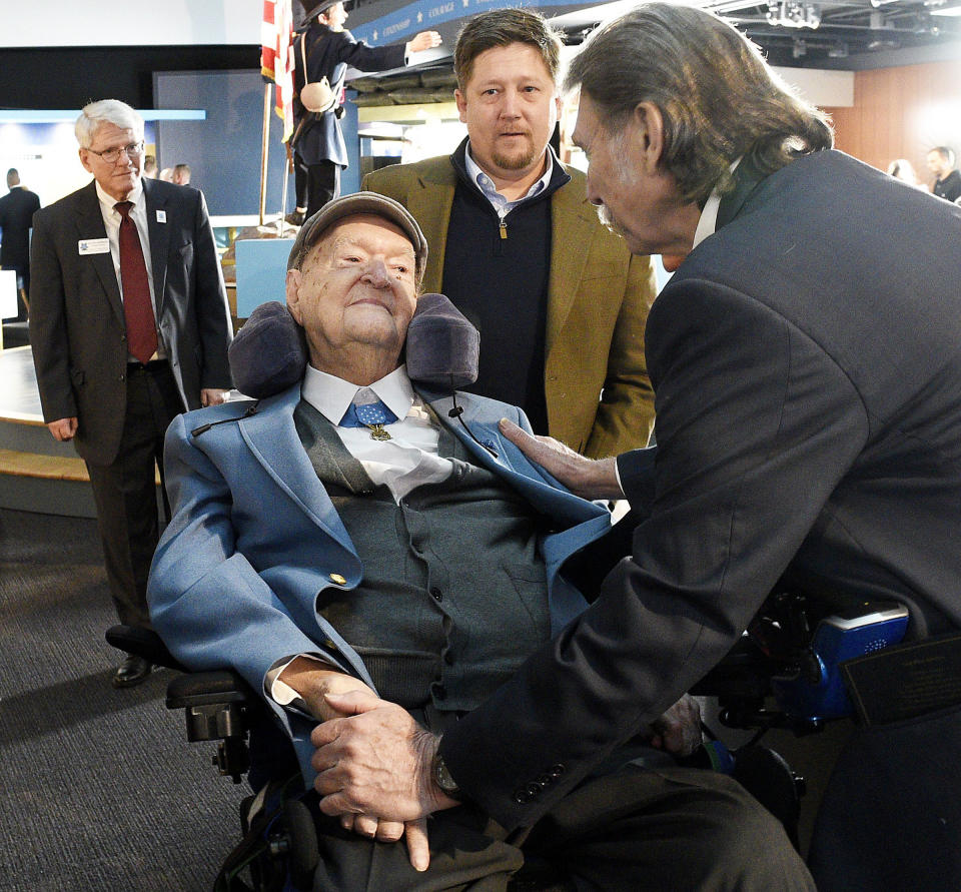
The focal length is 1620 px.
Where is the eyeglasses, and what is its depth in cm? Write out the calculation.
Location: (116, 152)
Edges: (88, 151), (142, 148)
Apparent size = √((142 - 88)² + (151 - 148)²) = 54 px
Physical size ≈ 14.4 cm
Depth = focal length × physical size / apparent size = 1620 × 14.4 / 54 = 432.0 cm
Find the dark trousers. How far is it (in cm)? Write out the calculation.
Location: (135, 489)
Edges: (121, 621), (151, 362)
Apparent size = √((151 - 121)² + (621 - 362)²) = 261 px
Physical size ≈ 70.4 cm
Depth = focal length × physical size / apparent size = 1620 × 70.4 / 261 = 437.0 cm
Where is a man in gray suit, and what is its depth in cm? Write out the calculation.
Location: (126, 335)
Edges: (122, 103), (130, 684)
Apparent size = √((130 - 122)² + (684 - 103)²) = 581 px
Physical size ≈ 156.0 cm
Depth = focal length × physical size / apparent size = 1620 × 156.0 / 581 = 435.0 cm
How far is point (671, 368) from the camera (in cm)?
231.2
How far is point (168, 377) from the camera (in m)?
4.40
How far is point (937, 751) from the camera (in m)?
2.31
